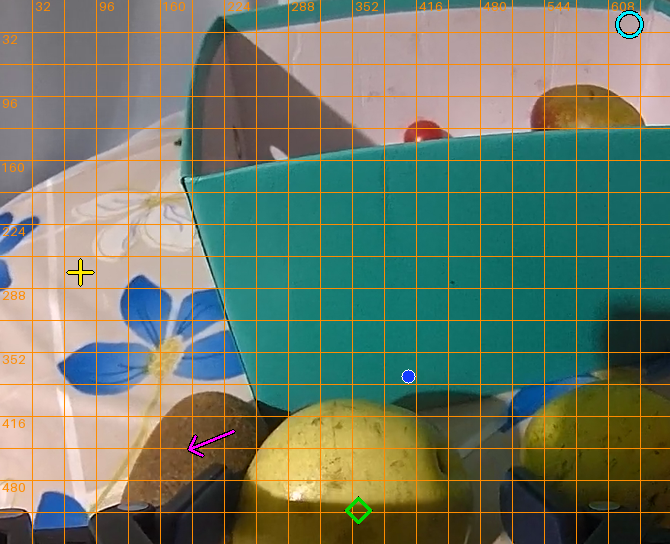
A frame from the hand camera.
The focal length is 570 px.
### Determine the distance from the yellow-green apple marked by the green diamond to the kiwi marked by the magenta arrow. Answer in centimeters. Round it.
7

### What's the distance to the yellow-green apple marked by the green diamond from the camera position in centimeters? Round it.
12

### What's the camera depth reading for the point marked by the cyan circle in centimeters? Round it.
33

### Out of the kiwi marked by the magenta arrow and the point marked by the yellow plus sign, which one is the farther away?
point marked by the yellow plus sign

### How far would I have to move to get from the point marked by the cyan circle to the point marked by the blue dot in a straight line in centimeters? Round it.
30

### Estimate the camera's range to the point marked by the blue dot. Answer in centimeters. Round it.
19

